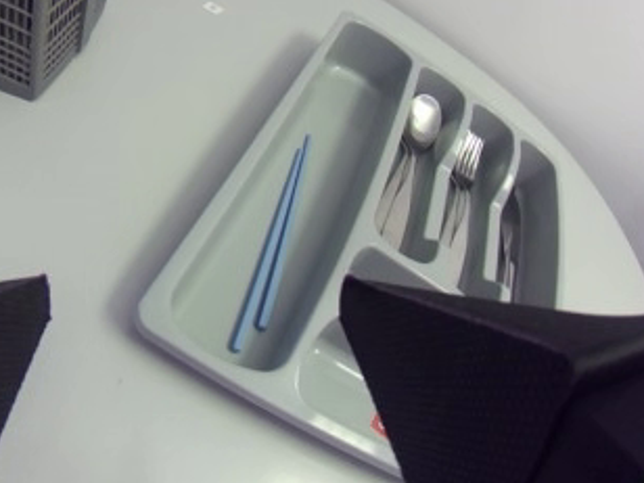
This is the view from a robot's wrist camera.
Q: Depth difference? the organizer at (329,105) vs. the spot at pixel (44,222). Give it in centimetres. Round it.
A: 18
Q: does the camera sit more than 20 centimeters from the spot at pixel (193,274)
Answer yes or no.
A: Yes
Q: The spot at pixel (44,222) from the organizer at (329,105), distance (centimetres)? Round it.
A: 27
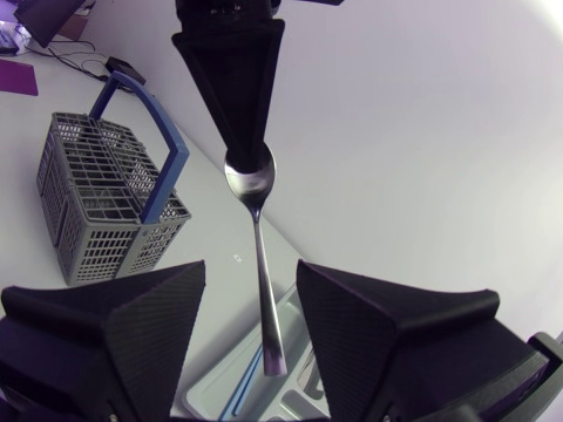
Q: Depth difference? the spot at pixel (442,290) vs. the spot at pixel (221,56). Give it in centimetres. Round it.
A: 54
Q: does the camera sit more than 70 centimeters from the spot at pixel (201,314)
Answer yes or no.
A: No
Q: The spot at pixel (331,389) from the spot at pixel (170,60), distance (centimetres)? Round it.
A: 121
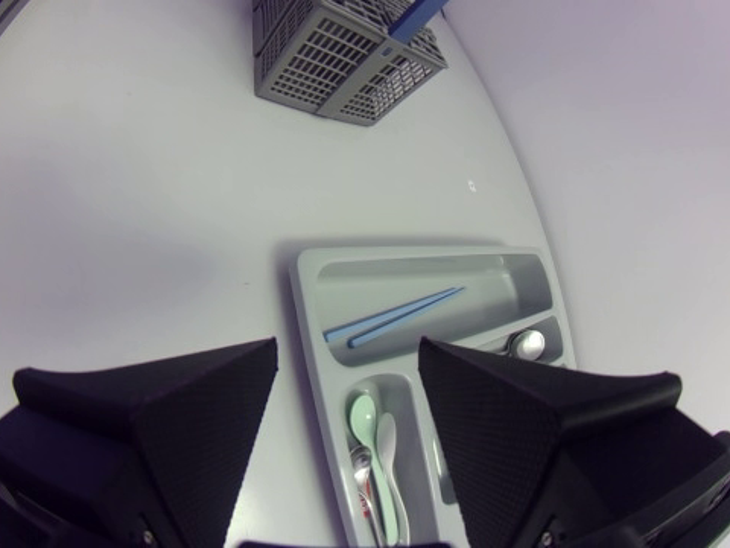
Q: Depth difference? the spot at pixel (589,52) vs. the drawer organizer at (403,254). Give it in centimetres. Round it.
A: 25
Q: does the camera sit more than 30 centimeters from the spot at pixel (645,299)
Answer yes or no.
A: Yes
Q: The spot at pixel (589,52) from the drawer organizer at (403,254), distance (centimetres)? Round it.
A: 70
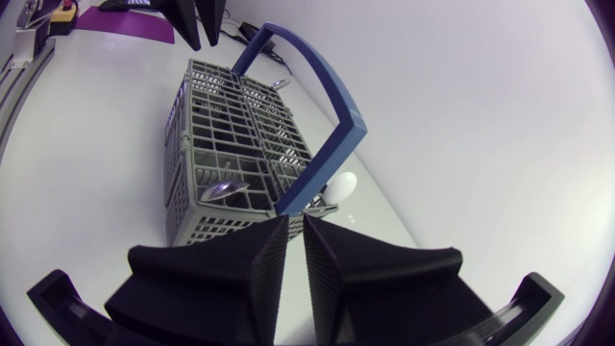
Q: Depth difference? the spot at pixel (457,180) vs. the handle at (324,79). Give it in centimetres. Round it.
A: 35
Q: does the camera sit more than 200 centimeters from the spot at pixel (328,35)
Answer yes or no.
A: No
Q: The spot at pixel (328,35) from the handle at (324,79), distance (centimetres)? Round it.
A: 81
